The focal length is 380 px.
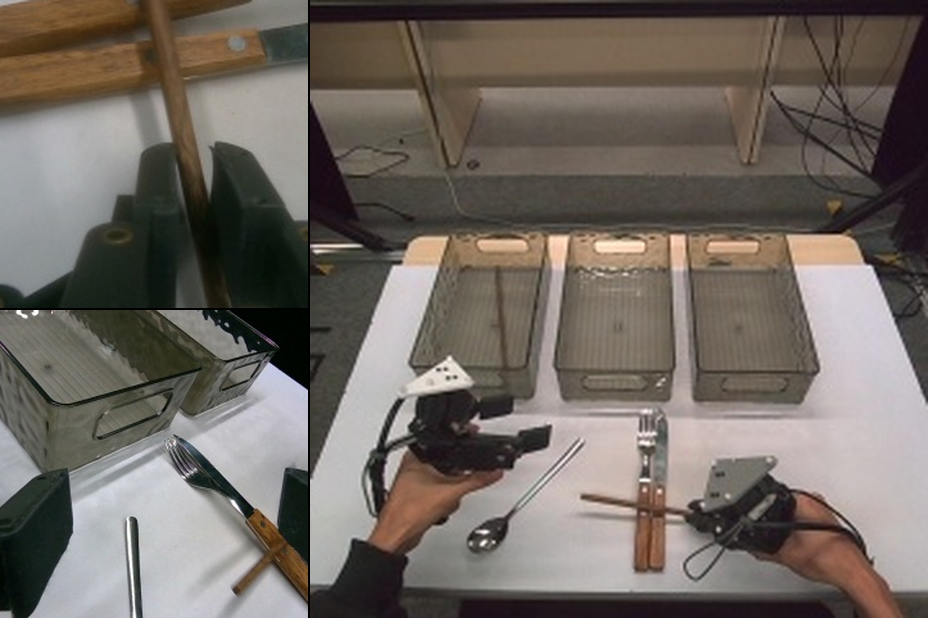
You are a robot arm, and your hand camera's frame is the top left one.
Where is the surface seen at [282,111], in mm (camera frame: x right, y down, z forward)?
(43, -14, 126)

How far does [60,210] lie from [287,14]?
0.348 feet

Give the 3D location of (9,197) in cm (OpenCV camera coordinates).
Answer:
(-4.1, 1.2, 10.9)

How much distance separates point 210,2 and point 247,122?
4.0 cm

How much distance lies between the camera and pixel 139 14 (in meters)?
0.116

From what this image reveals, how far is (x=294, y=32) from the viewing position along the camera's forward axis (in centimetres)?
13.0

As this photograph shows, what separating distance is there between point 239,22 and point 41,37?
70mm

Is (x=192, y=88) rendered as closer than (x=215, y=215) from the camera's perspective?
No

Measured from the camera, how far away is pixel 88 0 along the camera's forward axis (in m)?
0.115

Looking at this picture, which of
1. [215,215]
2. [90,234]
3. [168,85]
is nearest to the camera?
[90,234]

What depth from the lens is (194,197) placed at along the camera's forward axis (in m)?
0.091

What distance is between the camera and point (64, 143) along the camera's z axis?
0.116 m

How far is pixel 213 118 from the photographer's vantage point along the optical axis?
123 millimetres

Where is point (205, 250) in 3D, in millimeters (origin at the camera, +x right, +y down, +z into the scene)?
(12, 22, 89)

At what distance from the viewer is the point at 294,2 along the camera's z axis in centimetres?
14.2

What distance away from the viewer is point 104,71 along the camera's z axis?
0.113m

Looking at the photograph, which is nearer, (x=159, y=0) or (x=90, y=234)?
(x=90, y=234)

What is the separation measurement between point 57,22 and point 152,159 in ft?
0.179

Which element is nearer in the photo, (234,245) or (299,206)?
(234,245)

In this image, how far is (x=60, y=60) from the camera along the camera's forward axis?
11.1cm

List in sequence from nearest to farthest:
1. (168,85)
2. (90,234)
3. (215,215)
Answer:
1. (90,234)
2. (215,215)
3. (168,85)
